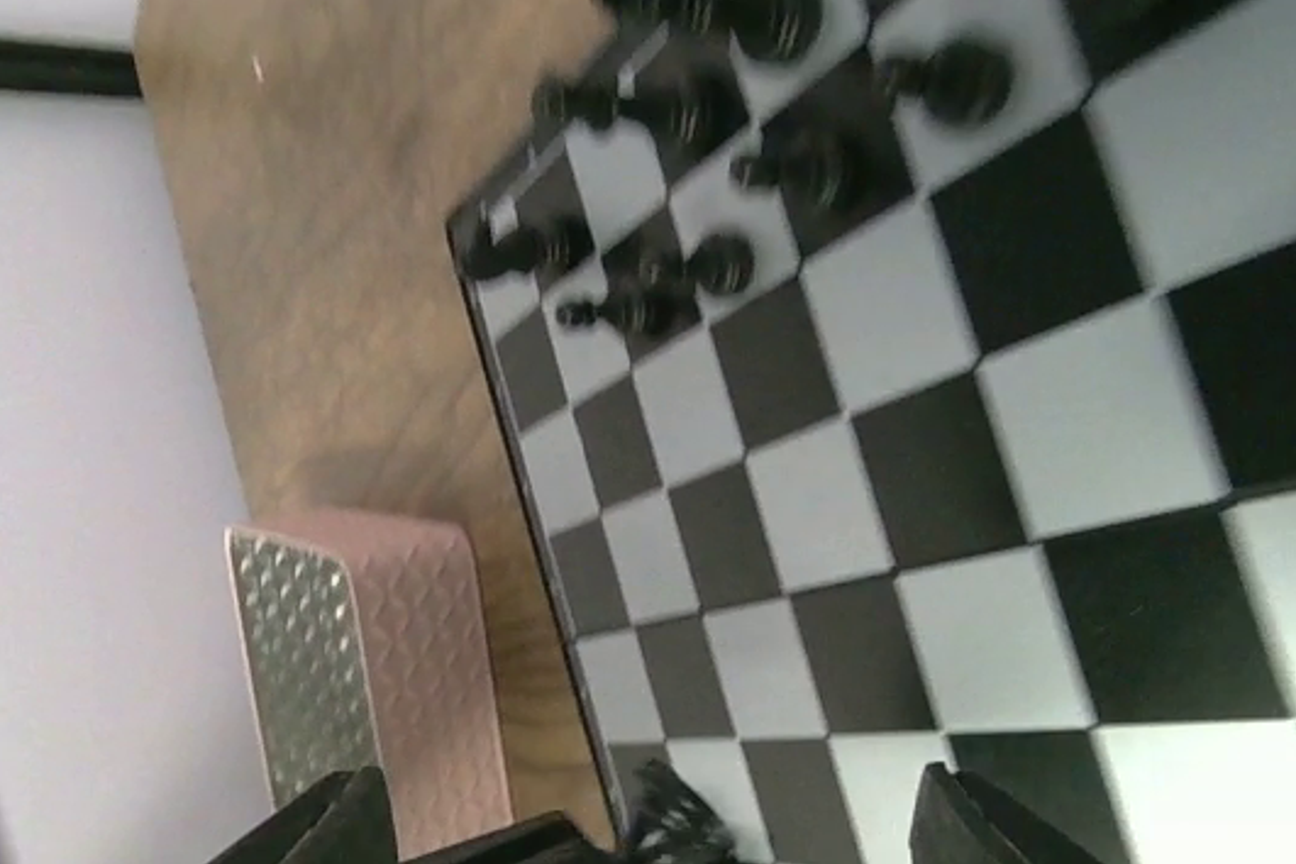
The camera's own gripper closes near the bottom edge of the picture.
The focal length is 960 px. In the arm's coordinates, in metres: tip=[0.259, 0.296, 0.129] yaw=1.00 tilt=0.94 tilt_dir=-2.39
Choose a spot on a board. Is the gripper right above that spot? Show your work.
Board: at (1028, 489)
Going straight down, the gripper lands at: (1138, 618)
Gap right in the image: about -0.020 m
Gap up in the image: about 0.017 m
Image right, in the arm's axes = (cos(yaw), sin(yaw)) = (cos(1.00), sin(1.00)) = (0.540, 0.841)
Image up, in the arm's axes = (-sin(yaw), cos(yaw)) = (-0.841, 0.540)
Move = gap right * image right + gap up * image up = -0.020 * (0.540, 0.841) + 0.017 * (-0.841, 0.540) = (-0.025, -0.008) m
New position = tip + move = (0.259, 0.296) + (-0.025, -0.008) = (0.234, 0.288) m
Length of the move = sqrt((-0.025)^2 + (-0.008)^2) = 0.026 m
Lined up (within 0.02 m)? 0.026 >= 0.02, so no
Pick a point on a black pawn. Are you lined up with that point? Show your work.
Black pawn: at (960, 84)
Going straight down, the gripper lands at: (1138, 618)
Gap right in the image: about -0.032 m
Gap up in the image: about 0.083 m
Image right, in the arm's axes = (cos(yaw), sin(yaw)) = (cos(1.00), sin(1.00)) = (0.540, 0.841)
Image up, in the arm's axes = (-sin(yaw), cos(yaw)) = (-0.841, 0.540)
Move = gap right * image right + gap up * image up = -0.032 * (0.540, 0.841) + 0.083 * (-0.841, 0.540) = (-0.087, 0.018) m
New position = tip + move = (0.259, 0.296) + (-0.087, 0.018) = (0.172, 0.314) m
Length of the move = sqrt((-0.087)^2 + 0.018^2) = 0.089 m
Lined up (within 0.02 m)? 0.089 >= 0.02, so no
